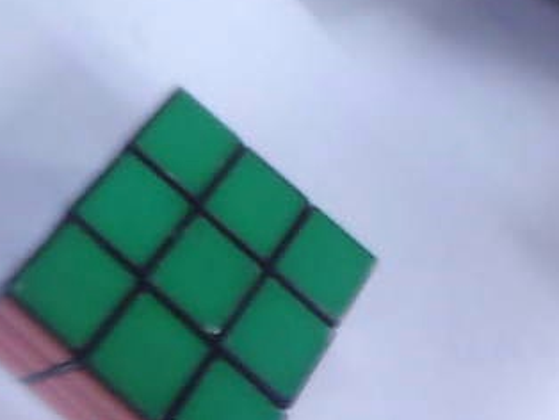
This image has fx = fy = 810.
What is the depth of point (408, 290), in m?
0.24
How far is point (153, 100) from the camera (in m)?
0.23
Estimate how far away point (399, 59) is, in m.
0.27
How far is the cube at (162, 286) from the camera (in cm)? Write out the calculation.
Physical size ≈ 5.4 cm
Edges: (71, 209), (294, 398)
Apparent size = sqrt((294 - 71)^2 + (398 - 209)^2) = 292 px
Distance from the camera = focal length * physical size / apparent size = 810 * 5.4 / 292 = 15.0 cm
